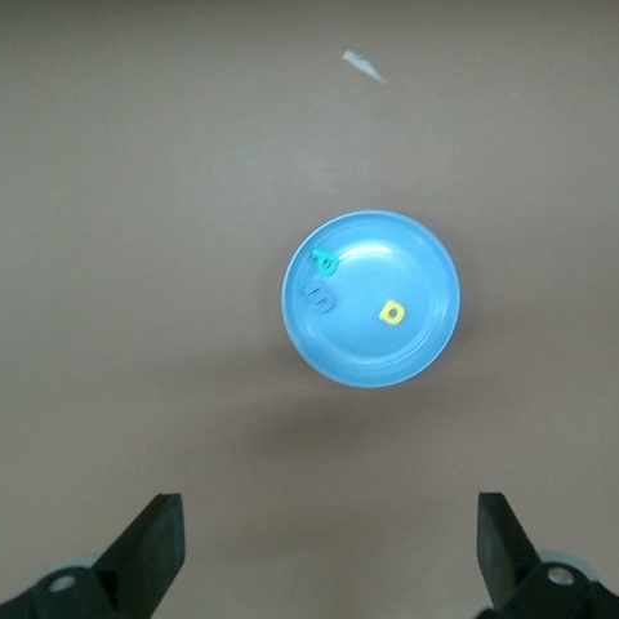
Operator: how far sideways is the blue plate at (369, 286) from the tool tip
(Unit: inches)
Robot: Right: 0.6 in.
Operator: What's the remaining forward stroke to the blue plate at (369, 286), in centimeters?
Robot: 41.3 cm.
